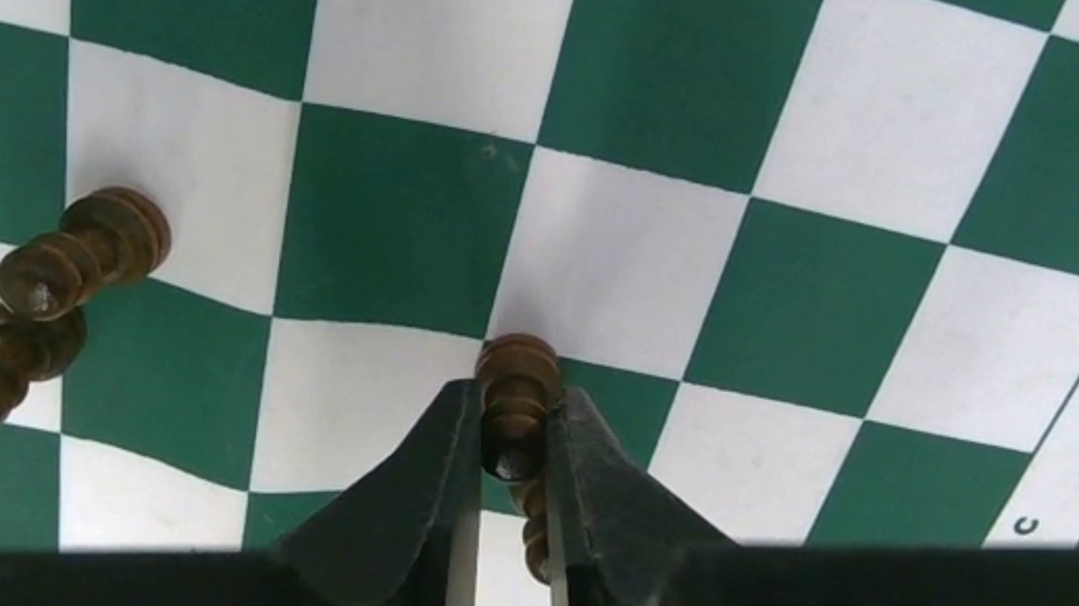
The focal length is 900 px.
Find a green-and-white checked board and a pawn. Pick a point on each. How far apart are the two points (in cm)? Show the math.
Green-and-white checked board: at (807, 90), depth ≈ 14.3 cm
Pawn: at (107, 246), depth ≈ 13.7 cm
Difference across the image ≈ 11.1 cm
Depth difference = 14.3 − 13.7 = 0.6 cm
Total distance = √(difference across the image² + depth difference²) = √(11.1² + 0.6²) = 11.1 cm
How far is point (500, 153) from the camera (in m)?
0.145
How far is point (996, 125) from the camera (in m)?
0.146
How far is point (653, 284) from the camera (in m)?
0.157
